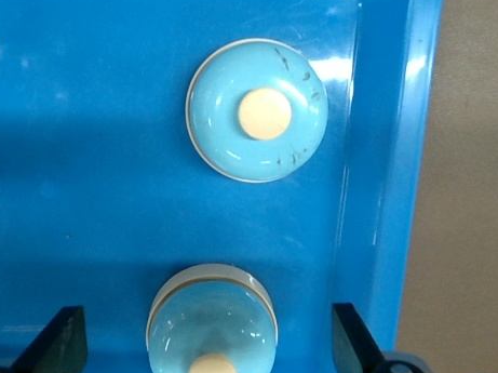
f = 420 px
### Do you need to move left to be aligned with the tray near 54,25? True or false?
True.

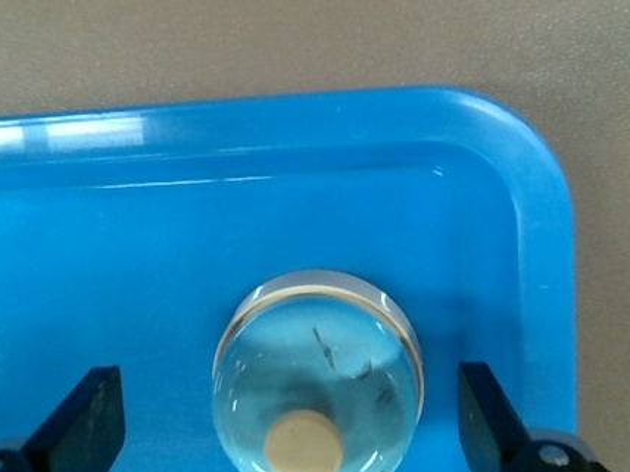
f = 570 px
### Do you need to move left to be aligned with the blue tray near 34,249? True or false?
True.

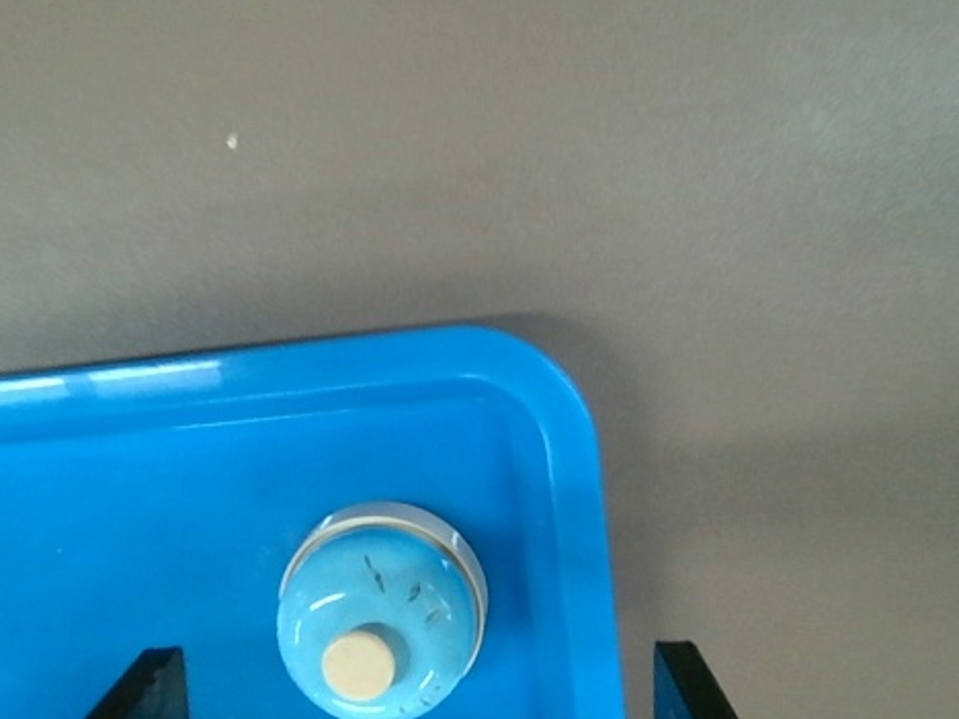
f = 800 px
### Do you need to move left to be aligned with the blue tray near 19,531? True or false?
True.

